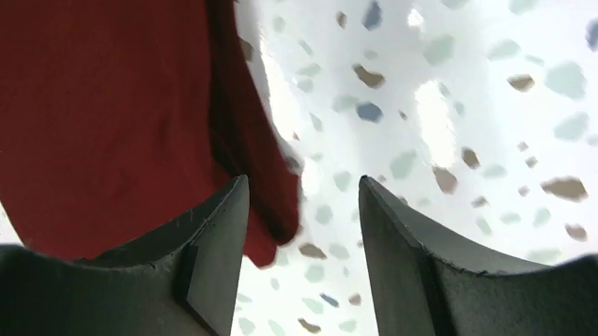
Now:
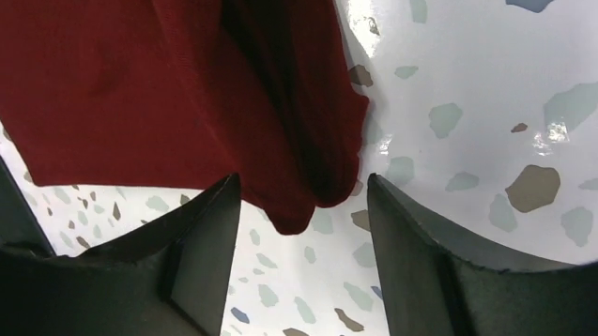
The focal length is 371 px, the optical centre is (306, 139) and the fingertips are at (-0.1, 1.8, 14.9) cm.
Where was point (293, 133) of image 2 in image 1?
[254, 204]
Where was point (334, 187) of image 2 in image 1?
[286, 231]
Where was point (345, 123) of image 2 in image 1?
[286, 192]
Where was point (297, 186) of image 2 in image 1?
[263, 235]
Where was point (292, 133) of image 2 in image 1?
[254, 204]
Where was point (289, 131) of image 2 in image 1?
[252, 203]
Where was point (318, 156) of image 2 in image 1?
[272, 215]
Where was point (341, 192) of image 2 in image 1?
[290, 234]
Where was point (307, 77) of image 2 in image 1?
[259, 168]
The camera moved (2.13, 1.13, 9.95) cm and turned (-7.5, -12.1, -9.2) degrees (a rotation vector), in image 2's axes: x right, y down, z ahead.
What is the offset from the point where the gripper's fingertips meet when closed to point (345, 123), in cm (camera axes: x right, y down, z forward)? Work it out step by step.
Match in image 1: (286, 192)
Lens distortion: small
Without the rotation = (286, 192) rotated by (7.5, 12.1, 9.2) degrees = (360, 146)
Parallax in y = 146 - 123 = 23 px
Pixels from centre = 146 - 139 = 7 px
Depth = (focal length * move down - pixels from centre * move ahead) / parallax = (371 * 1.13 - 7 * 9.95) / 23 = (419.23 - 69.65) / 23 = 349.58 / 23 = 15.2 cm
Right of the camera = (x - centre x) * depth / focal length = (345 - 306) * 15.2 / 371 = 1.6 cm
Down from the camera = (y - centre y) * depth / focal length = (123 - 139) * 15.2 / 371 = -0.7 cm
From the fingertips = (right, down, depth) - fingertips = (1.6, -0.7, 15.2) - (-0.1, 1.8, 14.9) = (1.7, -2.5, 0.3) cm
Would the fingertips close on that exact spot? no
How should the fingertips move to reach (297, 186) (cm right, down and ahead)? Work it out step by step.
Match in image 1: (263, 235)
Lens distortion: small
Without the rotation = (263, 235) rotated by (7.5, 12.1, 9.2) degrees = (331, 183)
Parallax in x = 331 - 297 = 34 px
Pixels from centre = 331 - 306 = 25 px
Depth = (focal length * move right - pixels from centre * move ahead) / parallax = (371 * 2.13 - 25 * 9.95) / 34 = (790.23 - 248.75) / 34 = 541.48 / 34 = 15.9 cm
Right of the camera = (x - centre x) * depth / focal length = (297 - 306) * 15.9 / 371 = -0.4 cm
Down from the camera = (y - centre y) * depth / focal length = (186 - 139) * 15.9 / 371 = 2.0 cm
From the fingertips = (right, down, depth) - fingertips = (-0.4, 2.0, 15.9) - (-0.1, 1.8, 14.9) = (-0.3, 0.2, 1.0) cm
Would the fingertips close on that exact spot? yes
